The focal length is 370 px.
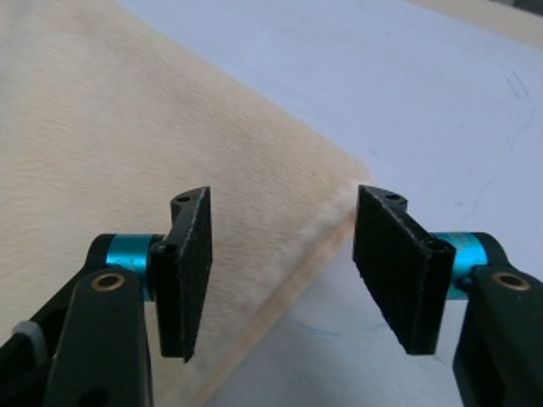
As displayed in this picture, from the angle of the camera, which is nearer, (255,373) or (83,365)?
(83,365)

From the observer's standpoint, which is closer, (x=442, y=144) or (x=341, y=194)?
(x=341, y=194)

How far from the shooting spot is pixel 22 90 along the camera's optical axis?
18.1 cm

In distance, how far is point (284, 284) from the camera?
5.00 inches

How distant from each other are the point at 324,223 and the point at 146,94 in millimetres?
112

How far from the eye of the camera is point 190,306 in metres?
0.074

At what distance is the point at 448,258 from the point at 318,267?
2.46 inches

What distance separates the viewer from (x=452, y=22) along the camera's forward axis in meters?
0.225

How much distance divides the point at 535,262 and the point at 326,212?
7.4 cm

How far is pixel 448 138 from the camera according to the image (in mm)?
169

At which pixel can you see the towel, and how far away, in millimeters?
(56, 128), 167 millimeters

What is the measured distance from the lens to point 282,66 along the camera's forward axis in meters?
0.197

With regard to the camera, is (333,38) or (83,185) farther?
(333,38)

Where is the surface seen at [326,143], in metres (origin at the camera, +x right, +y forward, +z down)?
(0.024, 0.163, -0.026)

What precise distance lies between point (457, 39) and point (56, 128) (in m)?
0.219

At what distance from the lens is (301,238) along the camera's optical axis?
137 millimetres

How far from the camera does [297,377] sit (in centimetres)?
11.0

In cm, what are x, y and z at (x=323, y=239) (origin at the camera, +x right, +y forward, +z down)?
(1.9, 13.7, 1.3)
